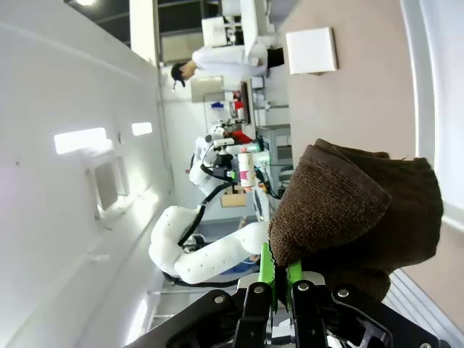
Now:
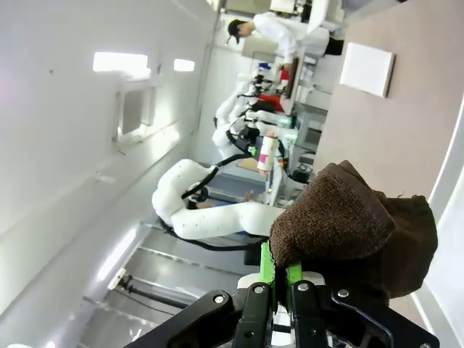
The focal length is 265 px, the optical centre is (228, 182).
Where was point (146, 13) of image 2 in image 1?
[91, 86]
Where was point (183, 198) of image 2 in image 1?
[180, 244]
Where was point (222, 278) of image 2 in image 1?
hidden
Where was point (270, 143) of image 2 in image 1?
[245, 158]
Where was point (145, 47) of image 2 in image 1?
[99, 120]
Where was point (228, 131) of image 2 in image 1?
[202, 165]
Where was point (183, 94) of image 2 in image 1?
[150, 156]
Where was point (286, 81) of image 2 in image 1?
[242, 109]
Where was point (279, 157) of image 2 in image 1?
[260, 183]
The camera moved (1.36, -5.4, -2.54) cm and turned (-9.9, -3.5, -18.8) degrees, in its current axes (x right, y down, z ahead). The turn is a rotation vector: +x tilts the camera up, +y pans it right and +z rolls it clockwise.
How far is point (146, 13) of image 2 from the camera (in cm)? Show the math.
Same point in image 1: (91, 86)
Lens distortion: too large to triangulate
Estimated depth ≈ 254.1 cm
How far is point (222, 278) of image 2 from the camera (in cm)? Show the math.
Same point in image 1: hidden, so can't triangulate
Estimated depth ≈ 377.7 cm
